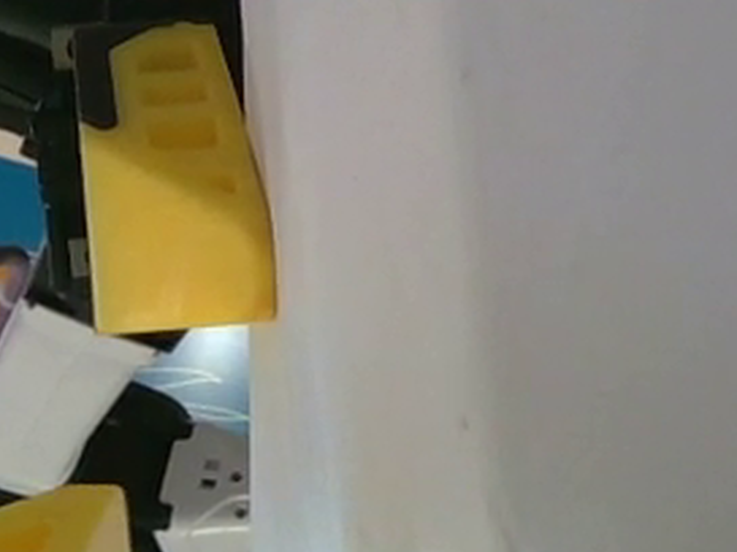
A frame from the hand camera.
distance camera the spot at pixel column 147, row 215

I'd estimate 15.4 cm.

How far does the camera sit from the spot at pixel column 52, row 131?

It's 21.1 cm away.

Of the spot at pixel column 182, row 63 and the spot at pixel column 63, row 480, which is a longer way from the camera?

I think the spot at pixel column 63, row 480.

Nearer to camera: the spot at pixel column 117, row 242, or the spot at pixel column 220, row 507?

That would be the spot at pixel column 117, row 242.

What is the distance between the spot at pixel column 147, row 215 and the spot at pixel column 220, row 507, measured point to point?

I'd say 39.4 cm.

